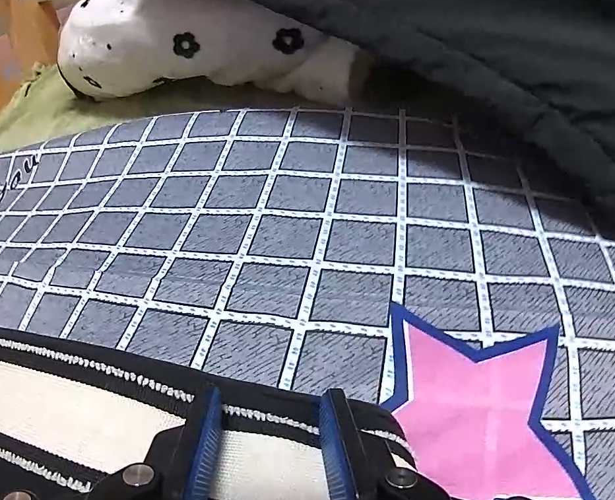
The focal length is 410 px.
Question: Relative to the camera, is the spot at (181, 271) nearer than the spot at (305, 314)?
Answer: Nope.

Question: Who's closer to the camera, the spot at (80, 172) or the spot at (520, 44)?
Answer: Between the spot at (80, 172) and the spot at (520, 44), the one that comes first in depth is the spot at (520, 44).

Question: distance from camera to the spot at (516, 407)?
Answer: The spot at (516, 407) lies at roughly 14 centimeters from the camera.

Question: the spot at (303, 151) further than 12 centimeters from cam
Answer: Yep.

